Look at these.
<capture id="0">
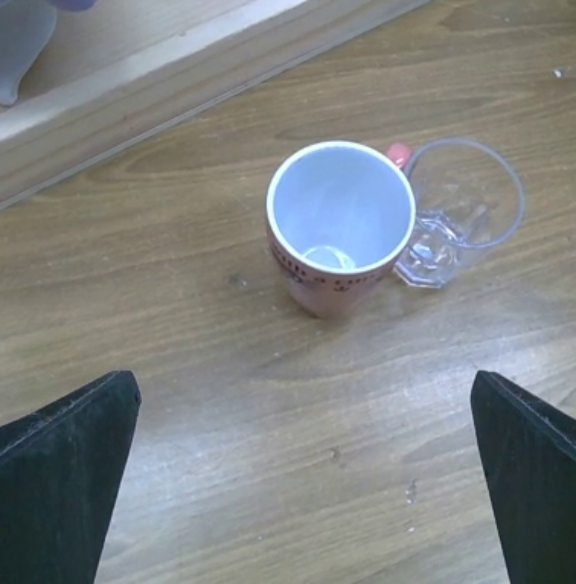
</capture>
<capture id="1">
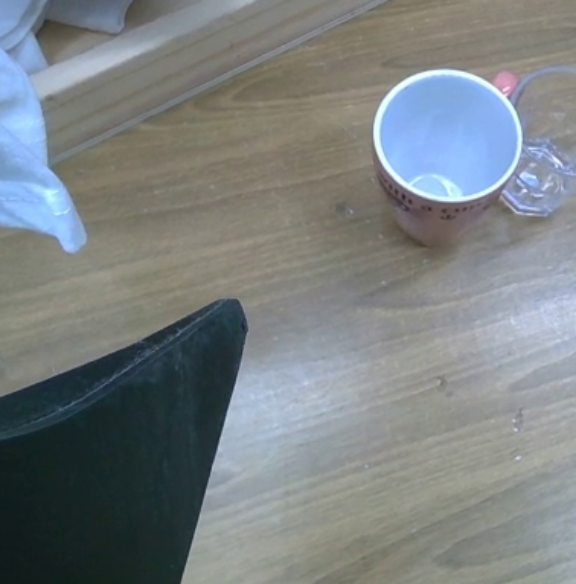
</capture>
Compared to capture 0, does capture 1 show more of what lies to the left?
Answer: yes
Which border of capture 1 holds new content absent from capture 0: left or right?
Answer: left
